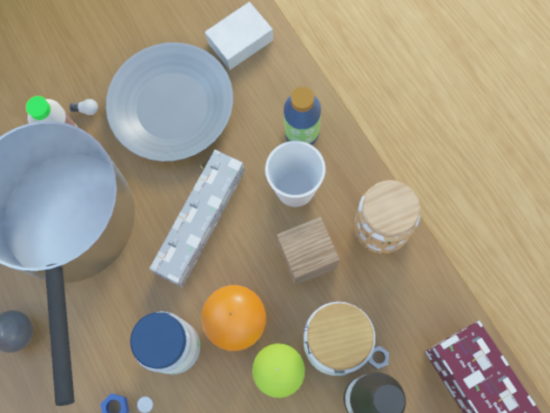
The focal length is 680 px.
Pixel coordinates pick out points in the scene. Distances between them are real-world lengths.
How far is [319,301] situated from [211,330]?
0.526 feet

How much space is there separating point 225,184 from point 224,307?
17.8 centimetres

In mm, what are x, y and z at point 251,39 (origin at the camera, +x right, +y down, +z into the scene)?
(-35, -245, 1004)

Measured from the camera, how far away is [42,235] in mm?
965

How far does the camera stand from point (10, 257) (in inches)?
36.58

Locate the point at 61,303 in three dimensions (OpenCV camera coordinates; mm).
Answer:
(-260, 118, 821)

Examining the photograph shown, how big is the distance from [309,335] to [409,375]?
0.176 metres

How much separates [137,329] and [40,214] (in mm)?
274

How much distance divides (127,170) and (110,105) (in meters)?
0.099

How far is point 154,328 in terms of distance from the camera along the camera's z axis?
81.1cm

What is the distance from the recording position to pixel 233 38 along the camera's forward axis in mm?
1006

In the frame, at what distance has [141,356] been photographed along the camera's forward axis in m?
0.802

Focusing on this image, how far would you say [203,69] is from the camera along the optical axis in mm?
1017

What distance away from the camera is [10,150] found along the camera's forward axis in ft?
3.022

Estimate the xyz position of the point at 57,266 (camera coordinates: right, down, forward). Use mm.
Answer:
(-270, 74, 838)

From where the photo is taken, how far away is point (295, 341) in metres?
0.918

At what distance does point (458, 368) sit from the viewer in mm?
829

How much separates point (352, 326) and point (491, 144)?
106.5cm
